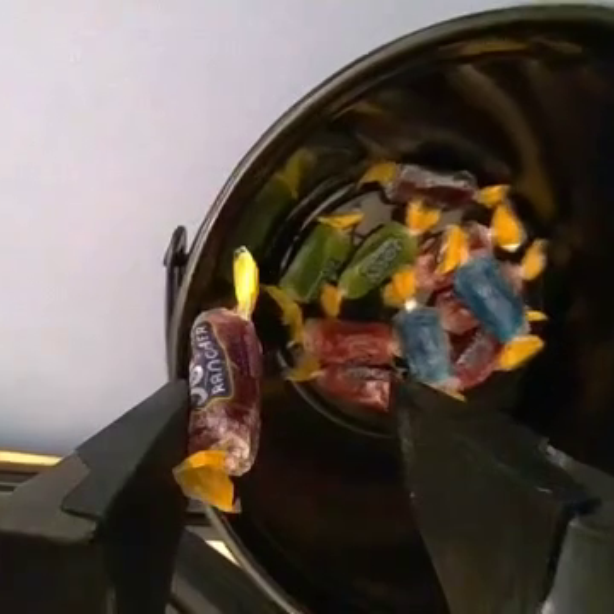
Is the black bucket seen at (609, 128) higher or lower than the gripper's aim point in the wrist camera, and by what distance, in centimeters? About 5.1 cm up.
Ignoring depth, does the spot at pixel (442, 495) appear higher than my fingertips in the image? No.
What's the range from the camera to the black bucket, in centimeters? I'd say 15.3 cm.
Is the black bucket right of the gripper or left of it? That's right.
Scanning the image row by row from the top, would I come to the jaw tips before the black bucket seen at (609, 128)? No.
